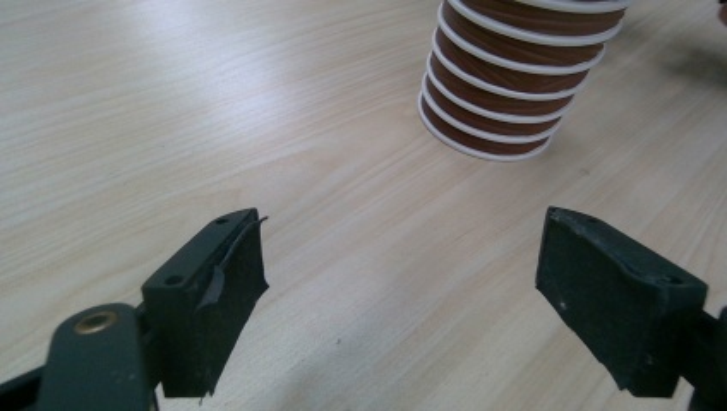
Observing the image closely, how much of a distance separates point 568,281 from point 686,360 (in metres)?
0.025

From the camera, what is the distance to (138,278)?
15.8 cm

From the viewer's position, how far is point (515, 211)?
0.196 m

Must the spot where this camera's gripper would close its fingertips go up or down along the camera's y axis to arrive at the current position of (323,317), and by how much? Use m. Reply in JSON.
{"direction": "down", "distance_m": 0.039}

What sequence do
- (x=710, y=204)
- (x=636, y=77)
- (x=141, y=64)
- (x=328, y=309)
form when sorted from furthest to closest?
(x=636, y=77), (x=141, y=64), (x=710, y=204), (x=328, y=309)

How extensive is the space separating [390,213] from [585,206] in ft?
0.355

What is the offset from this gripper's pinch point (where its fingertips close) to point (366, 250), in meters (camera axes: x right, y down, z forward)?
(-0.008, 0.014, 0.061)

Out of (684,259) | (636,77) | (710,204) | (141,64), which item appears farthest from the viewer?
(636,77)

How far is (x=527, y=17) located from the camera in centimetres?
15.6

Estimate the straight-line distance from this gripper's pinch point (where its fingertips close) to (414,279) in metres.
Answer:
0.061

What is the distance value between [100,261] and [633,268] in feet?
0.623

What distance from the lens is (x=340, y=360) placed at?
144 millimetres

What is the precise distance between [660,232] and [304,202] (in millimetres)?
187

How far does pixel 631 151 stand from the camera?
0.767ft

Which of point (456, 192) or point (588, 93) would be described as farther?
point (588, 93)

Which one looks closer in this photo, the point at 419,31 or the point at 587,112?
the point at 587,112

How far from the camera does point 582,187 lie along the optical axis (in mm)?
211

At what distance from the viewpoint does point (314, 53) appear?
0.904 ft

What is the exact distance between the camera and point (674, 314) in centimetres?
6.2

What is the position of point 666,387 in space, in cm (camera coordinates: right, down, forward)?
(5.5, 3.3, 6.8)

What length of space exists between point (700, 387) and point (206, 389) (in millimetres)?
85

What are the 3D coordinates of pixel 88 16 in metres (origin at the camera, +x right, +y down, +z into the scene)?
(-0.213, -0.147, 0.286)

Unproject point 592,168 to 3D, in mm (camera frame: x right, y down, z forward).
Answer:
(136, -22, 221)

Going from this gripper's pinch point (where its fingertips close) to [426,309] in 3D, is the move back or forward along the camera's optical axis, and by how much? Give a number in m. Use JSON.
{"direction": "forward", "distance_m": 0.045}

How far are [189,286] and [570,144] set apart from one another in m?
0.239

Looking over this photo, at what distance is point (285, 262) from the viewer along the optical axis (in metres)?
0.168
